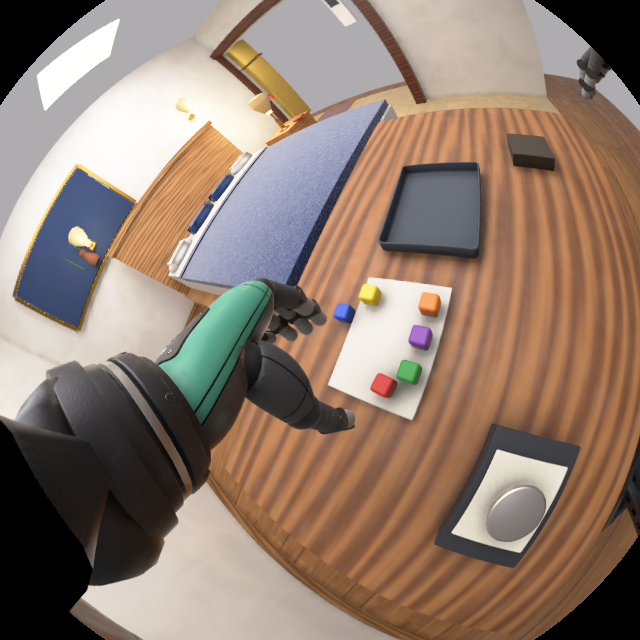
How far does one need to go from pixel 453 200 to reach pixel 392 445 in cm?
44.0

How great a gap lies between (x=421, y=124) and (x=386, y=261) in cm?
55.4

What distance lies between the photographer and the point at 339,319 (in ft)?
1.274

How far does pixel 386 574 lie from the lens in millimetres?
184

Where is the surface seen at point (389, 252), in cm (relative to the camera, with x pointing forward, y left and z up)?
(40.4, -12.8, 12.5)

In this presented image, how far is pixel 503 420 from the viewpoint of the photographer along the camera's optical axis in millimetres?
208

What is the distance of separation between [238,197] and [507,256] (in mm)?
1936

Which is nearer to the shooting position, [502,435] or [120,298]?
[502,435]

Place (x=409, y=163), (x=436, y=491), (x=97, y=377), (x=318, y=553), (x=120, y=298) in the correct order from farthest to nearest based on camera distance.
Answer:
(x=120, y=298) > (x=409, y=163) > (x=318, y=553) > (x=436, y=491) > (x=97, y=377)

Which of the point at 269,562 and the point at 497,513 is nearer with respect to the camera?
the point at 497,513

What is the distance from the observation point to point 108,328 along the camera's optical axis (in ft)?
6.051

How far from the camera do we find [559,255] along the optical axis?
0.212m

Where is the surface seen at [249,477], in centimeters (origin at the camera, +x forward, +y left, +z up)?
(39.2, 14.7, -32.8)

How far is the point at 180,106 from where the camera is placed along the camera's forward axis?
1562 mm

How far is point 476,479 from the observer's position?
16.7cm

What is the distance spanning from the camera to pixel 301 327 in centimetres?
21.7

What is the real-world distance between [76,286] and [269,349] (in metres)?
2.879

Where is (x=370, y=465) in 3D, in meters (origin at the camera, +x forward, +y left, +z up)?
(0.285, -0.073, -0.210)

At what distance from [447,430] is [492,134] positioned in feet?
2.250

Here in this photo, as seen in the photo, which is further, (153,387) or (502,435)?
(502,435)

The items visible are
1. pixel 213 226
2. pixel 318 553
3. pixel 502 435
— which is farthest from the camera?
pixel 213 226

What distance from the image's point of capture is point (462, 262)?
31.5cm

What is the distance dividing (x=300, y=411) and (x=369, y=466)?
0.837 feet
